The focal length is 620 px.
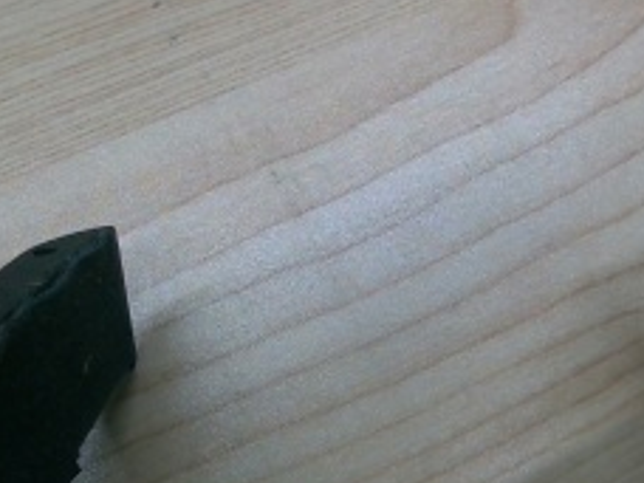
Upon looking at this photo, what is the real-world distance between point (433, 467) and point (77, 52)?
103mm

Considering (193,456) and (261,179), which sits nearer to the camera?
(193,456)

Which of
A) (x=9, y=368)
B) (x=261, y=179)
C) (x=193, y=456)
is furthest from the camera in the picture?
(x=261, y=179)

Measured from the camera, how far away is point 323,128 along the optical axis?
116mm

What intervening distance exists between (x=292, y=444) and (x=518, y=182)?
6.0 cm

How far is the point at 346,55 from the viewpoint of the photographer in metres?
0.124

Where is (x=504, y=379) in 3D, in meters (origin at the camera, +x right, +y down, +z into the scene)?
(0.029, 0.022, 0.094)

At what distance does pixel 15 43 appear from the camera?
12.8 cm

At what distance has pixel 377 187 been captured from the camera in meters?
0.110

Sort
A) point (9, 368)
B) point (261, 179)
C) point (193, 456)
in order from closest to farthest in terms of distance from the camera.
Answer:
point (9, 368), point (193, 456), point (261, 179)

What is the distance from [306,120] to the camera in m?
0.117

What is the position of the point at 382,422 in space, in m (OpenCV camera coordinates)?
(0.009, 0.028, 0.092)

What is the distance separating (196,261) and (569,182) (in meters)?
0.068

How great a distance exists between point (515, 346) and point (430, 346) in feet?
0.045

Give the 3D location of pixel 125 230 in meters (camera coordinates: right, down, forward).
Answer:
(-0.034, -0.002, 0.108)

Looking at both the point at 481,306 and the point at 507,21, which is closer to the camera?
the point at 481,306

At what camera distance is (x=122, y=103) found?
0.395ft

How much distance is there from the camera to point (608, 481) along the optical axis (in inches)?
3.41

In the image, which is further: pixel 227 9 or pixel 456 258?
pixel 227 9

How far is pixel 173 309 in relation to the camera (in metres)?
0.101

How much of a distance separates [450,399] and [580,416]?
0.020m

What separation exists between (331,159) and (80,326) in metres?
0.054

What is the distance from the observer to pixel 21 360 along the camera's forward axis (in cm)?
6.7
